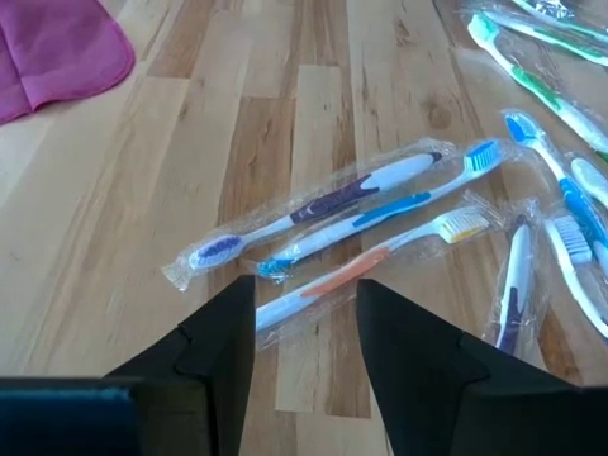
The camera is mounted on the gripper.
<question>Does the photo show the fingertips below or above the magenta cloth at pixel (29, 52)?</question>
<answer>Below.</answer>
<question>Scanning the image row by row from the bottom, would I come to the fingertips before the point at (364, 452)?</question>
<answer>No.</answer>
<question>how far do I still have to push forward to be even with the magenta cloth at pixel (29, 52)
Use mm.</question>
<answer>Roughly 275 mm.</answer>
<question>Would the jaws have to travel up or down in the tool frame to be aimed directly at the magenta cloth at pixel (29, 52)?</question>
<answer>Up.</answer>
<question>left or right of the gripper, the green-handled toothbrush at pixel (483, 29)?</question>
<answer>Right.</answer>
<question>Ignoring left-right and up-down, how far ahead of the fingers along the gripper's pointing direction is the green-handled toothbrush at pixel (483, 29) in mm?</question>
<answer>Roughly 319 mm.</answer>
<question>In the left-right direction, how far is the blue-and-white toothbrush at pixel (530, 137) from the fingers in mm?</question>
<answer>171 mm to the right.</answer>
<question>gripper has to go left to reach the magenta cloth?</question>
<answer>Yes.</answer>
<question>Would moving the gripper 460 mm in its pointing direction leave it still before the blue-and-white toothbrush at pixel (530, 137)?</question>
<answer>No.</answer>
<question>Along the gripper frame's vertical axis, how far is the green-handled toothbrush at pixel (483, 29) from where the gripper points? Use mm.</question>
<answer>102 mm up.</answer>
